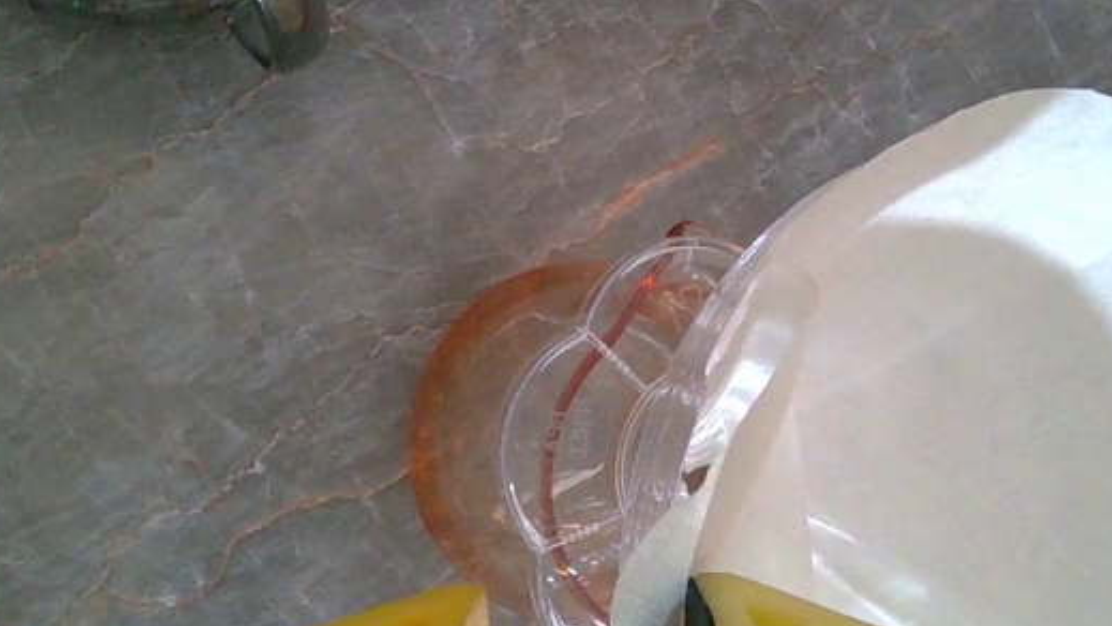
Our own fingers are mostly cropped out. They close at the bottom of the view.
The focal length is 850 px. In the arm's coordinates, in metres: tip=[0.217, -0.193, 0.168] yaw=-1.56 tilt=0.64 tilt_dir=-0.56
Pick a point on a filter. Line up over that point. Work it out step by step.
Filter: pixel (1016, 393)
Going straight down, the gripper lands at: (587, 620)
Error right in the image ≈ 0.073 m
Error up in the image ≈ 0.023 m
Image right, in the arm's axes = (cos(yaw), sin(yaw)) = (cos(-1.56), sin(-1.56)) = (0.011, -1.000)
Image up, in the arm's axes = (-sin(yaw), cos(yaw)) = (1.000, 0.011)
Move = error right · image right + error up · image up = 0.073 · (0.011, -1.000) + 0.023 · (1.000, 0.011) = (0.024, -0.073) m
Goal = tip + move = (0.217, -0.193) + (0.024, -0.073) = (0.241, -0.266) m
Distance to move = √(0.024² + (-0.073)²) = 0.077 m
Already lined up (within 0.02 m)? 0.077 ≥ 0.02, so no
